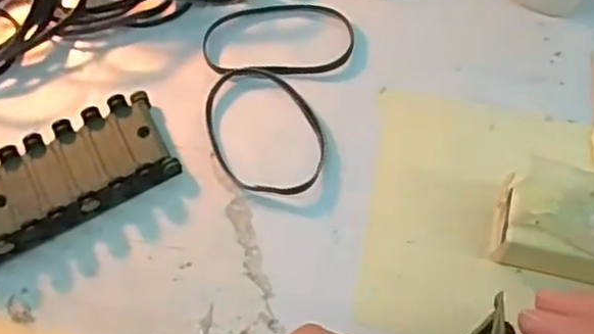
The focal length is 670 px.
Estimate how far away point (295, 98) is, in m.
0.301
